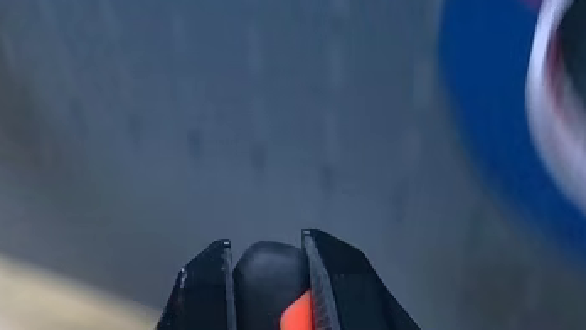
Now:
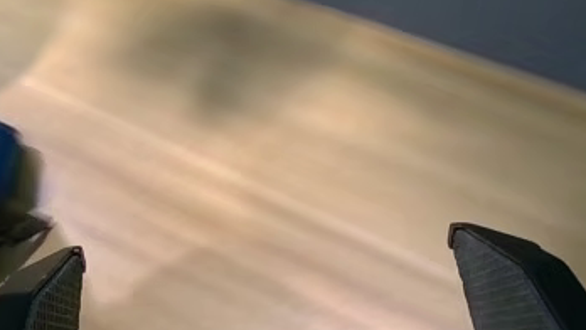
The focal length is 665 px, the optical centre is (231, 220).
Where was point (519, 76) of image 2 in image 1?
out of view
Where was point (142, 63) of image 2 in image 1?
out of view
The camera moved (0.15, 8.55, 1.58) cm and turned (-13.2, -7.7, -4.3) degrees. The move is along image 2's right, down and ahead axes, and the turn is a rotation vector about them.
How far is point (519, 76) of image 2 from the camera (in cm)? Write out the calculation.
Match in image 1: out of view, so can't triangulate
Depth ≈ 28.1 cm
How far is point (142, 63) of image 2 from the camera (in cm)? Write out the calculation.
Match in image 1: out of view, so can't triangulate
Depth ≈ 31.6 cm
